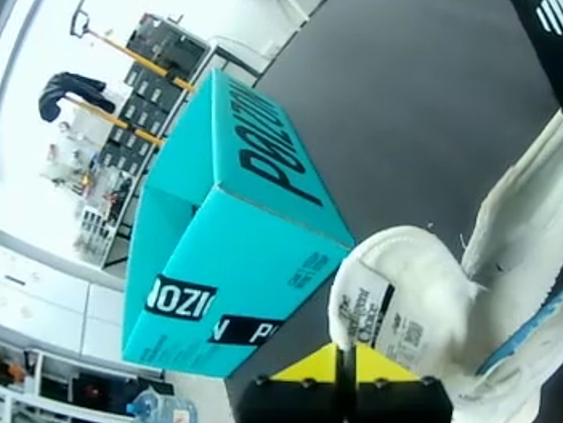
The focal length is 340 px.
less depth (the shoe seen at (520,250) vs the spot at pixel (236,55))	The shoe seen at (520,250)
estimated depth of the spot at pixel (462,116)	28cm
viewer distance to the shoebox seen at (231,234)	28cm
farther object (the spot at pixel (281,114) | the spot at pixel (60,181))	The spot at pixel (60,181)
depth to the spot at pixel (315,136)	49cm
the spot at pixel (60,119) camera depth	260cm
